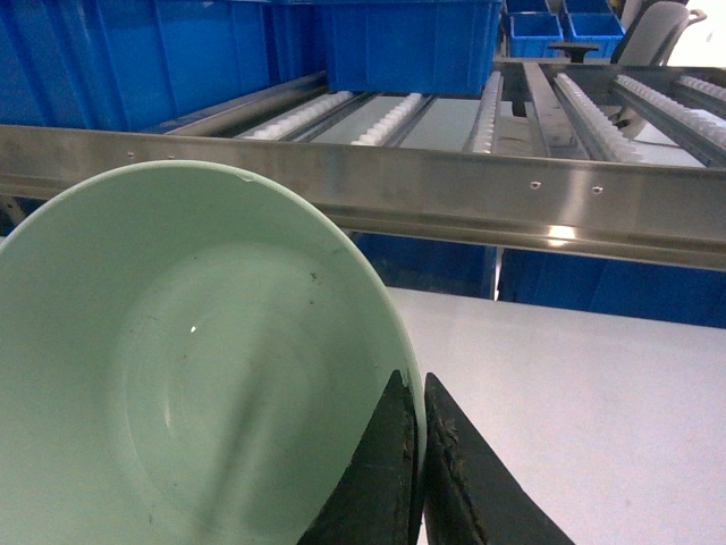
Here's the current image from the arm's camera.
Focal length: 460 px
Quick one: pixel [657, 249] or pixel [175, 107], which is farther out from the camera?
pixel [175, 107]
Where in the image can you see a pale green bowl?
[194, 376]
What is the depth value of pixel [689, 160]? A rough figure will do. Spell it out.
seventy centimetres
